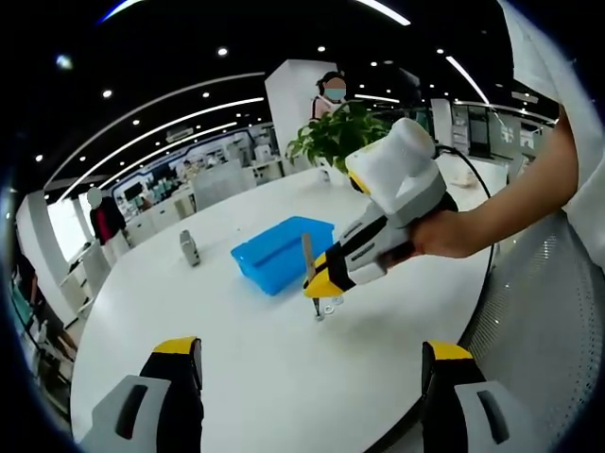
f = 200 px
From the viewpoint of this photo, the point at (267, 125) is 473.1 centimetres away.
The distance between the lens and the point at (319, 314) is 25.7 centimetres.
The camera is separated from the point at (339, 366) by 18.9 centimetres.
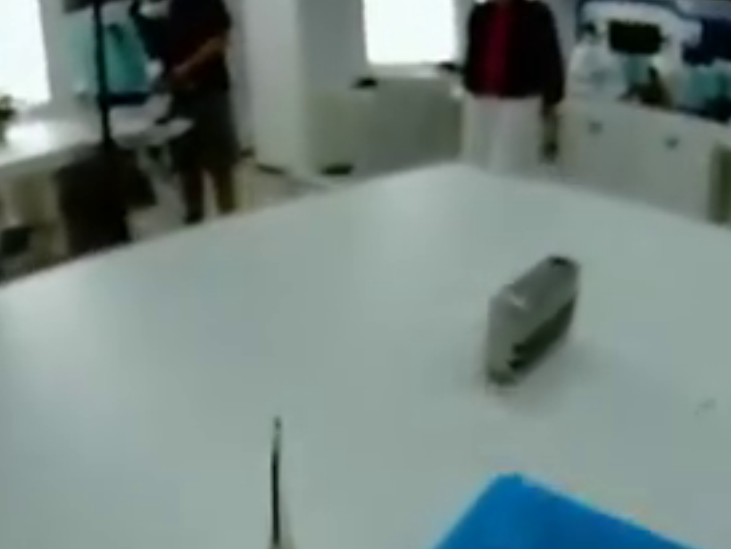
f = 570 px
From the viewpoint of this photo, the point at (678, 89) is 444.3 centimetres away.
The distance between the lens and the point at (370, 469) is 33.8 centimetres.
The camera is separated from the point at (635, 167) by 240.8 centimetres.
